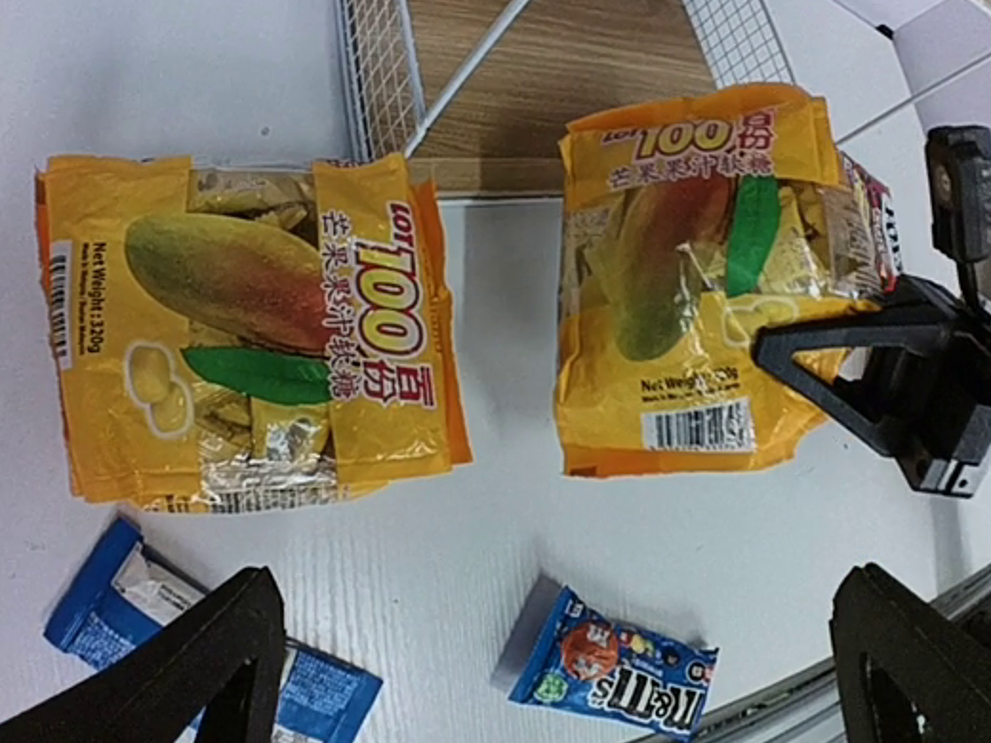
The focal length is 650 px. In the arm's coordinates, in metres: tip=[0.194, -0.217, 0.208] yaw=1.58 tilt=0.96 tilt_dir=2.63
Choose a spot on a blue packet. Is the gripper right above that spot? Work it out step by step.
Blue packet: at (589, 663)
Going straight down, the gripper lands at: (291, 534)
Offset right in the image ~ 0.141 m
Offset up in the image ~ -0.064 m
Image right, in the arm's axes = (cos(yaw), sin(yaw)) = (cos(1.58), sin(1.58)) = (-0.009, 1.000)
Image up, in the arm's axes = (-sin(yaw), cos(yaw)) = (-1.000, -0.009)
Move = offset right * image right + offset up * image up = 0.141 * (-0.009, 1.000) + (-0.064) * (-1.000, -0.009) = (0.063, 0.142) m
New position = tip + move = (0.194, -0.217) + (0.063, 0.142) = (0.257, -0.075) m
Length of the move = sqrt(0.063**2 + 0.142**2) = 0.155 m
Lined up (within 0.02 m)? 0.155 >= 0.02, so no
